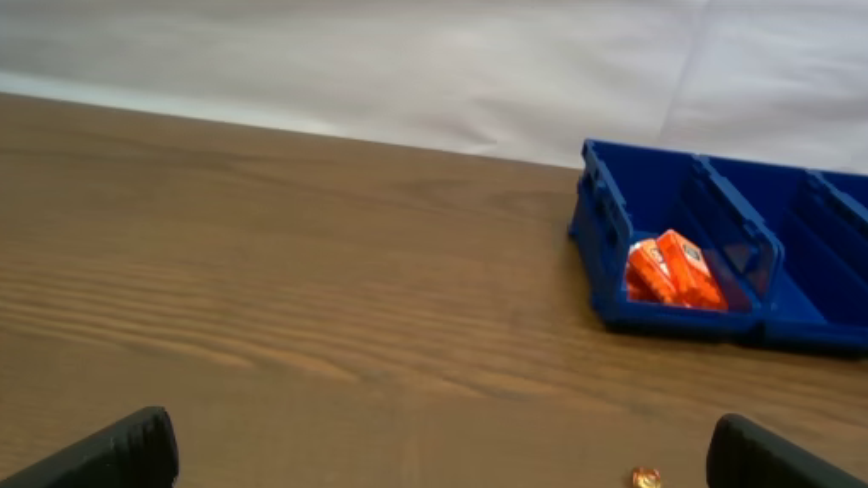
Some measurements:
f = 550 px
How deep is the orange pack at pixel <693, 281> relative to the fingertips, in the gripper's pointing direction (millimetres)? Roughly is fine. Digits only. 264
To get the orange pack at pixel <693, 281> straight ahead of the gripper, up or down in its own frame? down
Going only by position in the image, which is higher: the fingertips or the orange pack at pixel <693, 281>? the orange pack at pixel <693, 281>
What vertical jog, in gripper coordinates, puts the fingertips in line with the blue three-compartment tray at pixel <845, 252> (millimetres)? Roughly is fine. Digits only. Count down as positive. 116
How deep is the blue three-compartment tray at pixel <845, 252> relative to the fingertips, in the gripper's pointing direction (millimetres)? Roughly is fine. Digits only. 312
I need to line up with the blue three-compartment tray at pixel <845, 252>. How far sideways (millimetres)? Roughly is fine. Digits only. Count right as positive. 291
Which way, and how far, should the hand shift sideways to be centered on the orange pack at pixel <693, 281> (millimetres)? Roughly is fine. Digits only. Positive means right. 162
